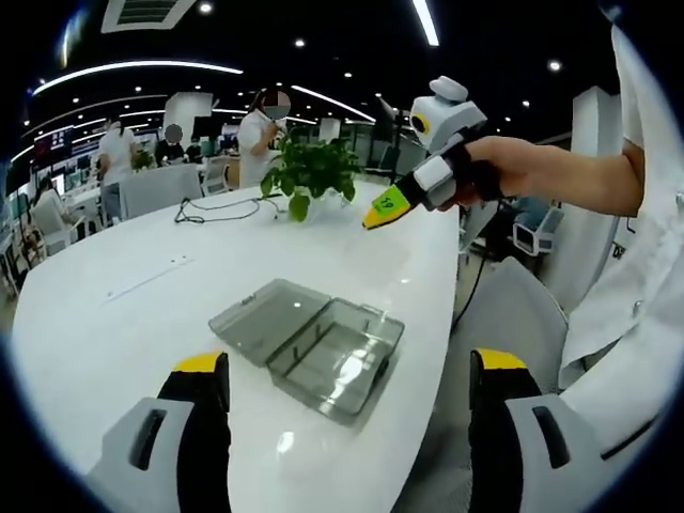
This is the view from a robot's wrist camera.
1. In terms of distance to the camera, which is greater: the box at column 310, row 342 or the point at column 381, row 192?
point at column 381, row 192
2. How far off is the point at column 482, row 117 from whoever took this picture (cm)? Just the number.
17.5
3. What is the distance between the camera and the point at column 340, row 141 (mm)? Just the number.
686
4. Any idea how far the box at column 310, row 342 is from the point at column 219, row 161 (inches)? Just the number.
116.7
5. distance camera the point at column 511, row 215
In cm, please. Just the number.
209.5
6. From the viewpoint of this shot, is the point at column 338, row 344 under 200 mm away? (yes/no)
no
